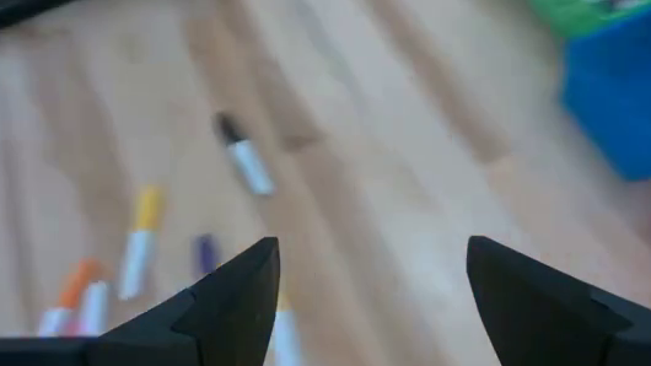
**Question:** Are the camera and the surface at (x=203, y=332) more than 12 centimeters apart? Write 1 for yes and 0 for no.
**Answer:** 0

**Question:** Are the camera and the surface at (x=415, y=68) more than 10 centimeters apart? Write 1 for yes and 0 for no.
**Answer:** 1

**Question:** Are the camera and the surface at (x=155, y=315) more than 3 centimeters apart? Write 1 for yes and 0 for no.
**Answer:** 1

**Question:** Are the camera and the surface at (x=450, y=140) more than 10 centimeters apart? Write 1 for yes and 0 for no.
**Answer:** 1

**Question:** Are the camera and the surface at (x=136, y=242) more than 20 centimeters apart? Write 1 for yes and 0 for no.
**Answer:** 1

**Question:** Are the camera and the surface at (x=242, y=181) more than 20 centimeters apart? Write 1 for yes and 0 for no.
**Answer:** 1

